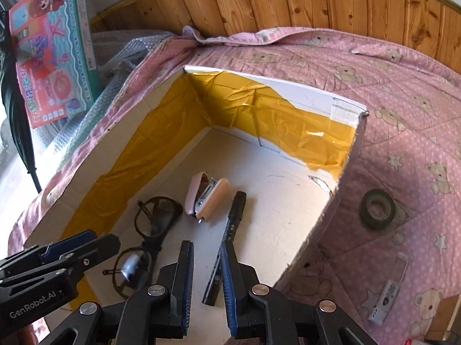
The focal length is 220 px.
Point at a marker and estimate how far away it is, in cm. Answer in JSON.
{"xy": [234, 213], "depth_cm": 24.9}
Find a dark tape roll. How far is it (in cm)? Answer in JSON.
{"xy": [377, 208], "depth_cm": 19.6}
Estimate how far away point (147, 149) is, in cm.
27.6
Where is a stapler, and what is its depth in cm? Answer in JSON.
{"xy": [207, 197], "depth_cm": 25.6}
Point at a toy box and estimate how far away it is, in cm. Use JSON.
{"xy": [58, 49], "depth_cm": 43.2}
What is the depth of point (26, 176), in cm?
53.0
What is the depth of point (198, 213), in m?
0.25
